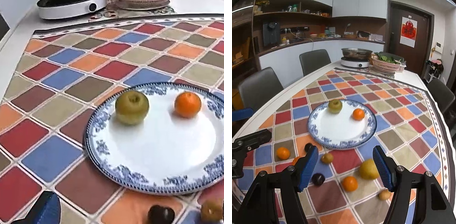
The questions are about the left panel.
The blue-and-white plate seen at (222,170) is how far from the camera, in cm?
The blue-and-white plate seen at (222,170) has a depth from the camera of 29.0 cm.

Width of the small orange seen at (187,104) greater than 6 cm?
no

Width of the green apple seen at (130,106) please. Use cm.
In reality, the green apple seen at (130,106) is 4.6 cm wide.

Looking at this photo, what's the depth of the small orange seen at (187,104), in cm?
From where the picture was taken, the small orange seen at (187,104) is about 36.3 cm away.

